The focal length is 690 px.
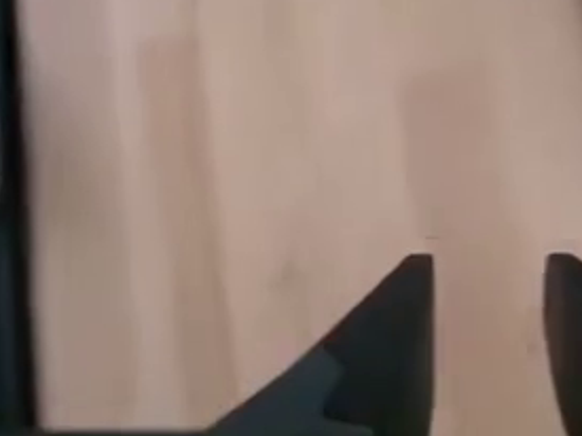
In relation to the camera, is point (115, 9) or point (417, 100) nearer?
point (417, 100)

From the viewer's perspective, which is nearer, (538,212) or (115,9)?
(538,212)

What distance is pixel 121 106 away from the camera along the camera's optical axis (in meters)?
0.363

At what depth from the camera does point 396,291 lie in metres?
0.091

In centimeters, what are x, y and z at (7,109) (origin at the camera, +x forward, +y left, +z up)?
(37.5, 13.9, 5.6)

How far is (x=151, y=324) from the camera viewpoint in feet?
1.132

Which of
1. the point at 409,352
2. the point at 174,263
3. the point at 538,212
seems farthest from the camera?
the point at 174,263

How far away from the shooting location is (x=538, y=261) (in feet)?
0.983

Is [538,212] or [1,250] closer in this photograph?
[538,212]

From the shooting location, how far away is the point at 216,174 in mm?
345

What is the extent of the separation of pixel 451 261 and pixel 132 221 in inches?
6.13

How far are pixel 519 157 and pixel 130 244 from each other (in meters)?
0.191

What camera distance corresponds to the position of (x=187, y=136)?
351mm

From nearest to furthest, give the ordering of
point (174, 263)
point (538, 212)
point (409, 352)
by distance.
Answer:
point (409, 352)
point (538, 212)
point (174, 263)

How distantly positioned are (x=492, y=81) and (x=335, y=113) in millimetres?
77

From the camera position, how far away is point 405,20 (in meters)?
0.329

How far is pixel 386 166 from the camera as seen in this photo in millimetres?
323

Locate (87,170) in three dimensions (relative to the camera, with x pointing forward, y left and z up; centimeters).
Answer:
(36.3, 9.7, 2.4)

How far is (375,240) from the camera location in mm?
321

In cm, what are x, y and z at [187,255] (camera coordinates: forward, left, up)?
(34.4, 4.7, -1.7)

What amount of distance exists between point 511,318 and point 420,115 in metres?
0.104

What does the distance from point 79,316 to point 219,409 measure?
0.271 feet
